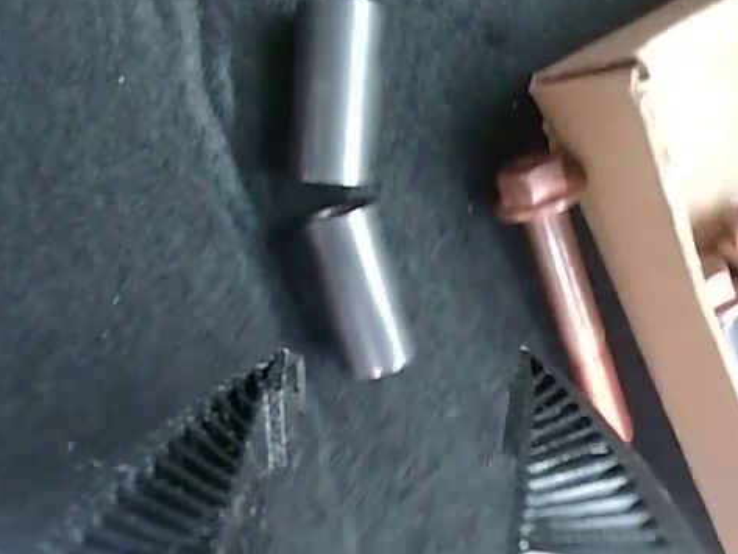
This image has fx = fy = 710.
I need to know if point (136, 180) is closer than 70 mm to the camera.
no
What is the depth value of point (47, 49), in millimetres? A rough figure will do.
144
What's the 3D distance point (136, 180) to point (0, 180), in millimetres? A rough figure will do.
27
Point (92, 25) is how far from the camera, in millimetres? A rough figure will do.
146
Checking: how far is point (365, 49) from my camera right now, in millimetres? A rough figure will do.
153
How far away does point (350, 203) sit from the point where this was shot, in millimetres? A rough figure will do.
168
